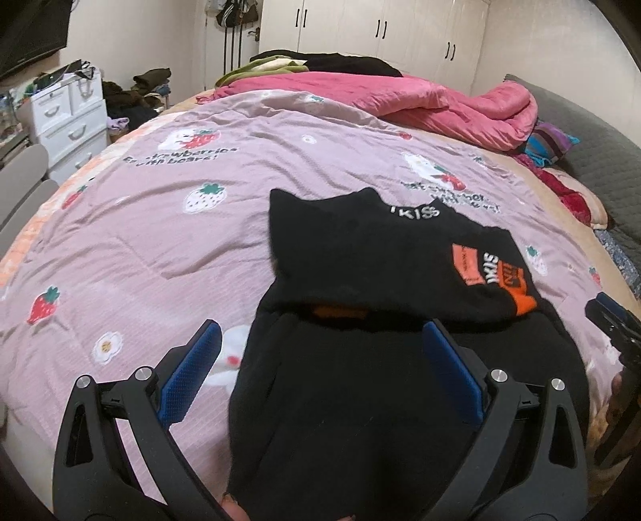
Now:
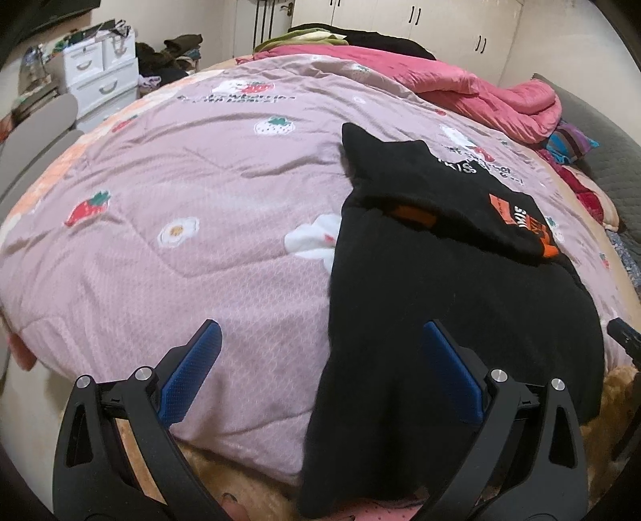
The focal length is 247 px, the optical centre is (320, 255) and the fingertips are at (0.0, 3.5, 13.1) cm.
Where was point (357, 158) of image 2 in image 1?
[278, 240]
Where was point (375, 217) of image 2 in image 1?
[288, 325]
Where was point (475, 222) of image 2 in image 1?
[421, 305]
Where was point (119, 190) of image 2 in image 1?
[65, 288]
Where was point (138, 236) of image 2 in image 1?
[80, 347]
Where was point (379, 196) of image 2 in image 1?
[293, 302]
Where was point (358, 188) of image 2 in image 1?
[275, 285]
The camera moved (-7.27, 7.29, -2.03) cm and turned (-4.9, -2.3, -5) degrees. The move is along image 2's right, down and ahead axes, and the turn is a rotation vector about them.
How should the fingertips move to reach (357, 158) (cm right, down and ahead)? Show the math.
Match in image 1: (278, 240)
Lens distortion: small
With the camera's turn undone = (278, 240) rotated by (4.9, 2.3, 5) degrees = (290, 216)
Parallax in x = 290 - 357 = -67 px
Pixels from centre = 290 - 320 = -30 px
Depth = (focal length · move right - pixels from centre · move ahead) / parallax = (247 · (-7.27) - (-30) · (-2.03)) / (-67) = (-1795.69 - 60.9) / (-67) = -1856.59 / (-67) = 27.7 cm
Right of the camera ≈ 4.5 cm
Down from the camera ≈ -11.6 cm
Offset = (right, down, depth) - fingertips = (4.5, -11.6, 27.7) - (0.0, 3.5, 13.1) = (4.5, -15.1, 14.6) cm
Would the fingertips close on that exact spot? no
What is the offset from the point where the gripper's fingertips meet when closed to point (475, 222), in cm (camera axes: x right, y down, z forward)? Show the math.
Match in image 1: (421, 305)
Lens distortion: too large to triangulate
Depth ≈ 23.2 cm
Right of the camera ≈ 17.2 cm
Down from the camera ≈ -3.6 cm
Offset = (right, down, depth) - fingertips = (17.2, -3.6, 23.2) - (0.0, 3.5, 13.1) = (17.2, -7.1, 10.1) cm
Would the fingertips close on that exact spot? no
